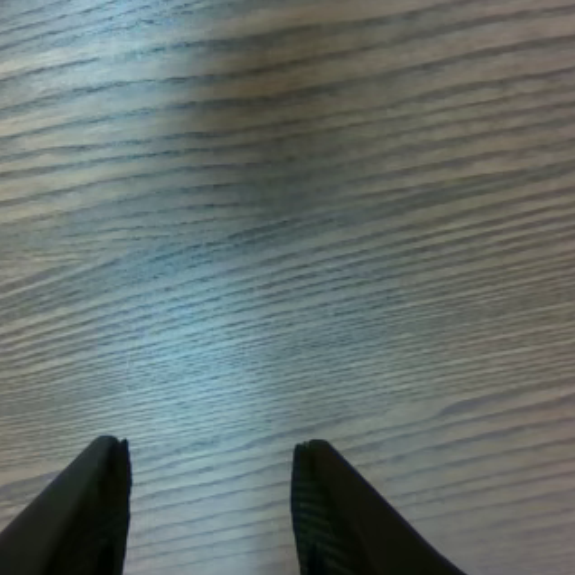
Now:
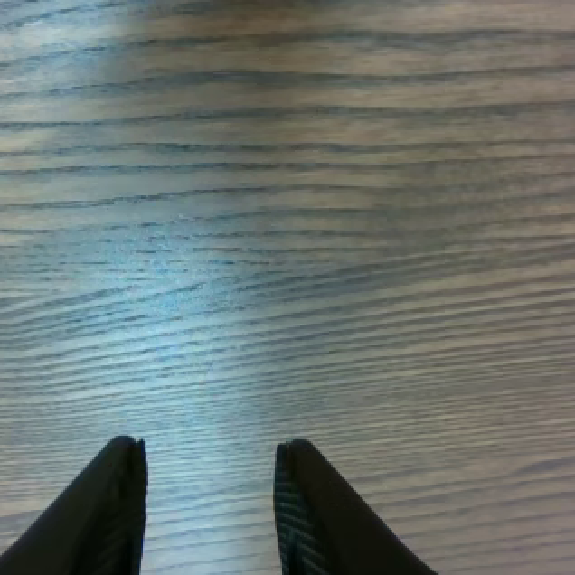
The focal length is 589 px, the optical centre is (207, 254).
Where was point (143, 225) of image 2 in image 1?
[66, 213]
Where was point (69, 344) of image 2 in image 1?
[24, 322]
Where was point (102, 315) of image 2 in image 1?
[46, 294]
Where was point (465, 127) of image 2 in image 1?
[298, 106]
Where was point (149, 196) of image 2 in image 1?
[62, 190]
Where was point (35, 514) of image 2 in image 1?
[23, 483]
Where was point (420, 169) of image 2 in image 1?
[271, 144]
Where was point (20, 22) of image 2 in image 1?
out of view
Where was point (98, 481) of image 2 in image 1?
on the gripper
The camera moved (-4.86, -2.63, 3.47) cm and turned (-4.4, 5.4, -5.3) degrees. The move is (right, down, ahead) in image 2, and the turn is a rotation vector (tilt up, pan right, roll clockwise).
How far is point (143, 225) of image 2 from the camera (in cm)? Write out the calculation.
Match in image 1: (66, 213)
Lens distortion: small
Without the rotation = (66, 213) rotated by (4.4, -5.4, 5.3) degrees = (11, 149)
Shift in x = 11 - 143 = -132 px
Pixels from centre = 11 - 207 = -196 px
Depth = (focal length * move right - pixels from centre * move ahead) / shift = (589 * (-4.86) - (-196) * 3.47) / (-132) = (-2862.54 - (-680.12)) / (-132) = -2182.42 / (-132) = 16.5 cm
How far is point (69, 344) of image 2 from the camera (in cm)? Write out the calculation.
Match in image 1: (24, 322)
Lens distortion: small
Without the rotation = (24, 322) rotated by (4.4, -5.4, 5.3) degrees = (-41, 258)
Shift in x = -41 - 69 = -110 px
Pixels from centre = -41 - 207 = -248 px
Depth = (focal length * move right - pixels from centre * move ahead) / shift = (589 * (-4.86) - (-248) * 3.47) / (-110) = (-2862.54 - (-860.56)) / (-110) = -2001.98 / (-110) = 18.2 cm
